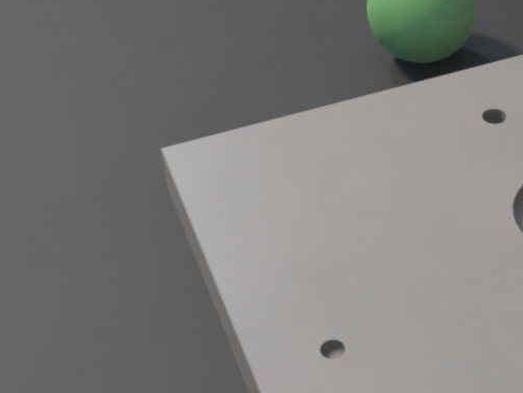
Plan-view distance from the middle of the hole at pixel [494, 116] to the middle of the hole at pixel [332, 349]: 11.7 centimeters
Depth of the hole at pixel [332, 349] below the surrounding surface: 0.3 centimeters
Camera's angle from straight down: 49°
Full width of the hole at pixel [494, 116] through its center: 0.8 centimeters
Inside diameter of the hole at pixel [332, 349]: 0.7 centimeters
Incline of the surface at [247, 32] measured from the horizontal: 0°
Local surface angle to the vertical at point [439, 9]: 27°
